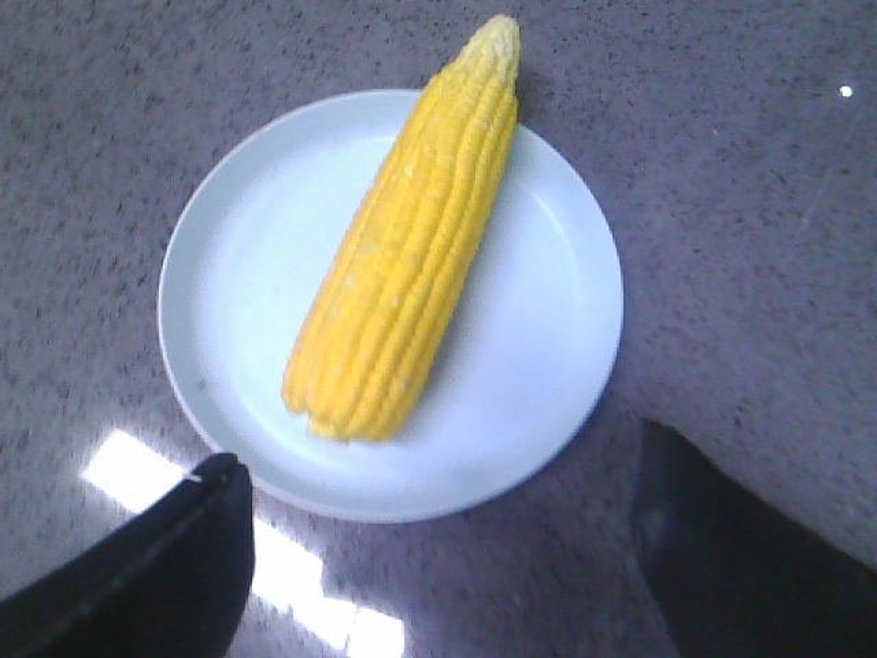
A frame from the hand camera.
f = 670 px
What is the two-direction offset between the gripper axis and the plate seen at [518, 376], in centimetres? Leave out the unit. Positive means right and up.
(+3.0, -5.0)
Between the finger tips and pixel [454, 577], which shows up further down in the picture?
pixel [454, 577]
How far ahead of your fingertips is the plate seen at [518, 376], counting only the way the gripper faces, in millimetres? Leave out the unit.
152
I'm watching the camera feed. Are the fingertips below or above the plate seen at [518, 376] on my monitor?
below
